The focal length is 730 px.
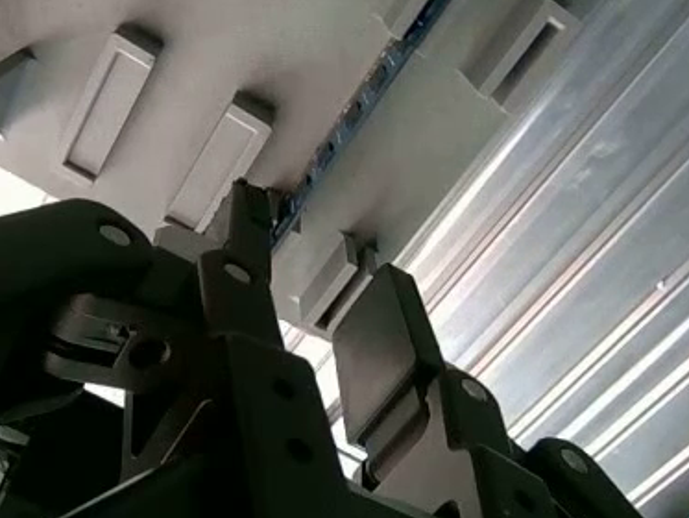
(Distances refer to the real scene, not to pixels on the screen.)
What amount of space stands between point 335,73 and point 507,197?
0.086 m

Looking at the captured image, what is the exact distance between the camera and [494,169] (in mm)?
295

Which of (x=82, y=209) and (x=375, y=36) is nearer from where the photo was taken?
(x=82, y=209)

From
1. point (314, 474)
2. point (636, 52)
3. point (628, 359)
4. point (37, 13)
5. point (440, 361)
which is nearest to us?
point (314, 474)

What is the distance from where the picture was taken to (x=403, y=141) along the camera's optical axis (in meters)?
0.283

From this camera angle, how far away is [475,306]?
32.4cm

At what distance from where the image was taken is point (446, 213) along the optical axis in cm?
30.3

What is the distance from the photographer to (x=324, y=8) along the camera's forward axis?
259mm

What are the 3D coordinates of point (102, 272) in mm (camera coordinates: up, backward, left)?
(-2, -102, 35)

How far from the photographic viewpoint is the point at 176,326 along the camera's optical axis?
0.352 feet

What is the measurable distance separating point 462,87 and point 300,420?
209 millimetres

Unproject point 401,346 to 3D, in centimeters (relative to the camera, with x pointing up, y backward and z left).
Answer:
(-1.6, -13.7, -1.0)

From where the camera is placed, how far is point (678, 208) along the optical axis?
0.307 m

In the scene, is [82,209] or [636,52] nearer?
[82,209]

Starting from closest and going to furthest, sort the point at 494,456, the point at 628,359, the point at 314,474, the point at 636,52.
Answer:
the point at 314,474 → the point at 494,456 → the point at 636,52 → the point at 628,359

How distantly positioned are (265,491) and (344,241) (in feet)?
0.731

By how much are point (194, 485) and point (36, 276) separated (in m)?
0.036

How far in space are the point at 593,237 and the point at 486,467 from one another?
0.751 feet

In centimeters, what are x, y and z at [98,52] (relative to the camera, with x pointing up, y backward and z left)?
(7.4, -26.0, 8.8)

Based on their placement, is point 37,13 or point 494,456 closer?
point 494,456

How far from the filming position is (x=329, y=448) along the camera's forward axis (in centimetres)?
8.6

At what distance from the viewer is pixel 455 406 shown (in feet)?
0.392

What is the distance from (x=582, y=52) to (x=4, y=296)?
0.791ft
